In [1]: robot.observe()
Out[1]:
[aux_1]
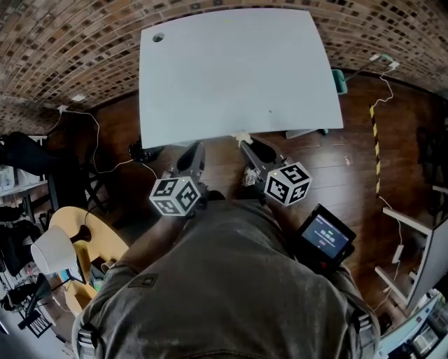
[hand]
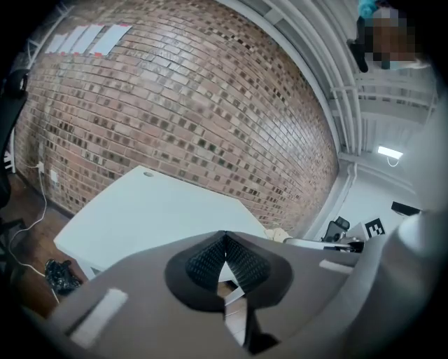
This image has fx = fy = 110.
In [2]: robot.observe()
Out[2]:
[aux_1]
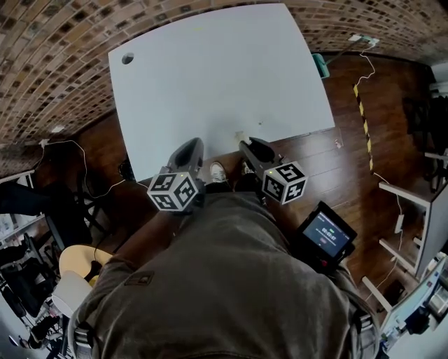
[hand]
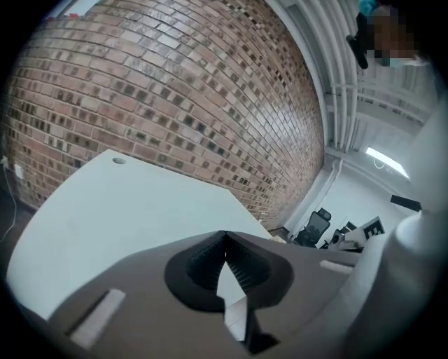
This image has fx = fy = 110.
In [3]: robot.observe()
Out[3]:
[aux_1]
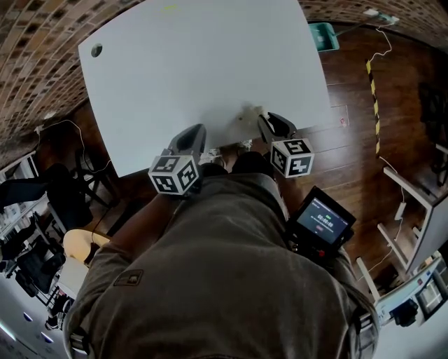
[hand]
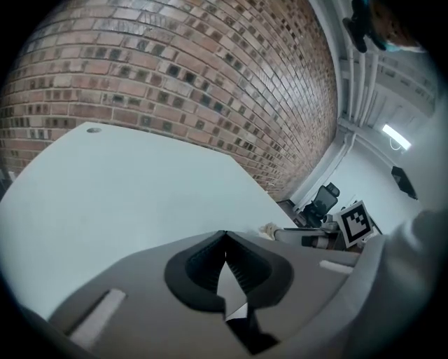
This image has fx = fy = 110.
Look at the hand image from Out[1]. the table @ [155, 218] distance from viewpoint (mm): 298
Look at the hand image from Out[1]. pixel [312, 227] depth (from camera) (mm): 2280
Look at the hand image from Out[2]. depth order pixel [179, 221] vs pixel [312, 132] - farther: pixel [312, 132]
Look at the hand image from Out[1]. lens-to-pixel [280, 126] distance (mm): 851
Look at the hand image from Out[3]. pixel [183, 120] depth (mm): 451
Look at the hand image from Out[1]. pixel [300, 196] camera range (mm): 1413
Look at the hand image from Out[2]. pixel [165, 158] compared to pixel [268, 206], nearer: pixel [165, 158]
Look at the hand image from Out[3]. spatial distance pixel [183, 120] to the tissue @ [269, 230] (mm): 548
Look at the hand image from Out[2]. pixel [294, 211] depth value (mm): 2707
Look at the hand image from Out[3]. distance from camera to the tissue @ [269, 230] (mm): 214
